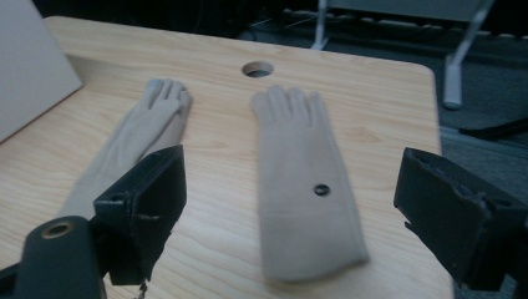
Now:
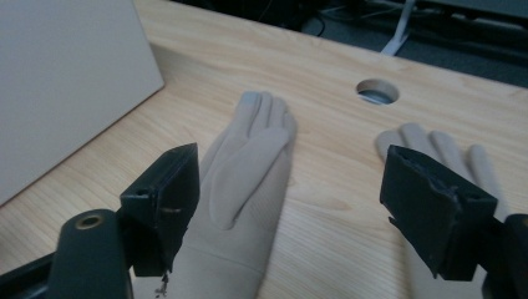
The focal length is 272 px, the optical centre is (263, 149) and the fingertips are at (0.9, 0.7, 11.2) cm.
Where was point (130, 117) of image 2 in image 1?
[52, 112]
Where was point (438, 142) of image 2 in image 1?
[290, 94]
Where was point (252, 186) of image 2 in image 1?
[152, 142]
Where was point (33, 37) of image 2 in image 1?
out of view
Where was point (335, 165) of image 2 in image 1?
[219, 120]
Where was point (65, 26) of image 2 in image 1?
out of view
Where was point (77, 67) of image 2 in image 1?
out of view
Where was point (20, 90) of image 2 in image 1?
out of view
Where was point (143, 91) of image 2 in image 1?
[62, 91]
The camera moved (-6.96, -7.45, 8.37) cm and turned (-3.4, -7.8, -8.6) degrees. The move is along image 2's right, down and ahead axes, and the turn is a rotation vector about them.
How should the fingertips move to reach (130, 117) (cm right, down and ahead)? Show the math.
Same point in image 1: (52, 112)
Lens distortion: small
Corrected for the turn = (52, 112) rotated by (3.4, 7.8, 8.6) degrees = (112, 73)
Parallax in y = 73 - 117 = -44 px
Pixels from centre = 73 - 149 = -76 px
Depth = (focal length * move down - pixels from centre * move ahead) / parallax = (272 * (-7.45) - (-76) * 8.37) / (-44) = (-2026.4 - (-636.12)) / (-44) = -1390.28 / (-44) = 31.6 cm
Right of the camera = (x - centre x) * depth / focal length = (130 - 263) * 31.6 / 272 = -15.5 cm
Down from the camera = (y - centre y) * depth / focal length = (117 - 149) * 31.6 / 272 = -3.7 cm
From the fingertips = (right, down, depth) - fingertips = (-15.5, -3.7, 31.6) - (0.9, 0.7, 11.2) = (-16.4, -4.4, 20.4) cm
Is that point where the fingertips would close? no
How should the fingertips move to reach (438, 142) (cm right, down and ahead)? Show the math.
Same point in image 1: (290, 94)
Lens distortion: small
Corrected for the turn = (290, 94) rotated by (3.4, 7.8, 8.6) degrees = (338, 83)
Parallax in x = 338 - 438 = -100 px
Pixels from centre = 338 - 263 = 75 px
Depth = (focal length * move right - pixels from centre * move ahead) / parallax = (272 * (-6.96) - 75 * 8.37) / (-100) = (-1893.12 - 627.75) / (-100) = -2520.87 / (-100) = 25.2 cm
Right of the camera ≈ 16.4 cm
Down from the camera ≈ -0.6 cm
From the fingertips = (right, down, depth) - fingertips = (16.4, -0.6, 25.2) - (0.9, 0.7, 11.2) = (15.5, -1.3, 14.0) cm
Is that point where the fingertips would close? no
